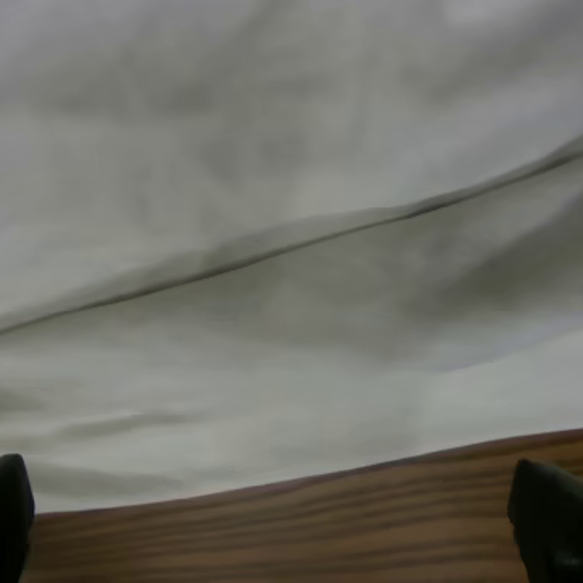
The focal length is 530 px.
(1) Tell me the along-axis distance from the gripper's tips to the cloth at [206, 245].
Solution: 9cm
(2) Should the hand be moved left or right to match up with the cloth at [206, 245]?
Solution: Left
